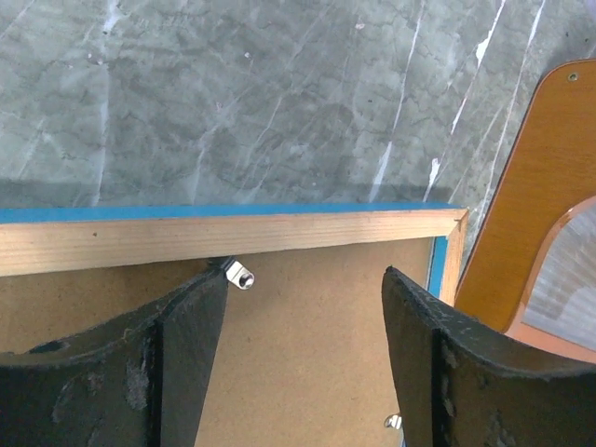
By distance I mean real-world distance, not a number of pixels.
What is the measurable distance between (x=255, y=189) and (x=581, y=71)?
22.5cm

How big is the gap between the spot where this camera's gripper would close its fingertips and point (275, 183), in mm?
42

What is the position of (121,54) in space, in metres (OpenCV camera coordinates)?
(-0.056, -0.054, 0.130)

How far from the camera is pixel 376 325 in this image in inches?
8.59

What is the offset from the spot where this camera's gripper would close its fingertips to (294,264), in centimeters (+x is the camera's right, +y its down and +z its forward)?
(-0.3, 0.0, 3.0)

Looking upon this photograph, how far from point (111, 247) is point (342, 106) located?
0.366 ft

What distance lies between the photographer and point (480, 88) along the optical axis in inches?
9.07

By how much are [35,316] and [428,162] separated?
19.0 centimetres

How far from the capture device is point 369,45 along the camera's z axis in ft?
0.59

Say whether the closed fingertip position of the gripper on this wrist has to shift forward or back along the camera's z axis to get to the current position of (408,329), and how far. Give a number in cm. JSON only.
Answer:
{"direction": "back", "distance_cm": 4.7}

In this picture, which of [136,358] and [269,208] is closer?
[136,358]

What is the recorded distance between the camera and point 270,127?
0.536 ft

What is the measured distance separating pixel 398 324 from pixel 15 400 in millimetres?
91

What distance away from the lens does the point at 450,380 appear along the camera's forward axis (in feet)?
0.23

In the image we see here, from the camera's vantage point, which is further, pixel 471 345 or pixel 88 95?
pixel 88 95

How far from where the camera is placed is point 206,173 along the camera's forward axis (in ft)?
0.50

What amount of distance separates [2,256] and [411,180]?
7.00 inches

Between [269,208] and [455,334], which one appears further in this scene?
[269,208]

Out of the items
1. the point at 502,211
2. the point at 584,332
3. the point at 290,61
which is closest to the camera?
the point at 290,61

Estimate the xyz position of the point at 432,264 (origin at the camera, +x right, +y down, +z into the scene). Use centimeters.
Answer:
(7.9, 2.4, 23.1)

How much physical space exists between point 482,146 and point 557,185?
49 mm

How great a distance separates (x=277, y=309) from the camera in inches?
7.09

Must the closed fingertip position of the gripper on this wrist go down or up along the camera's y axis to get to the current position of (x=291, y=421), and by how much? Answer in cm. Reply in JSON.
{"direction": "down", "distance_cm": 8.0}

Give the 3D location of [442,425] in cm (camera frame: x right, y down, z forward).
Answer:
(2.8, 3.8, 7.4)

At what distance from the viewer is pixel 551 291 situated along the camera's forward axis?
0.34m

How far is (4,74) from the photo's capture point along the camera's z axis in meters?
0.12

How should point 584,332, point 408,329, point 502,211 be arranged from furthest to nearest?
point 584,332
point 502,211
point 408,329
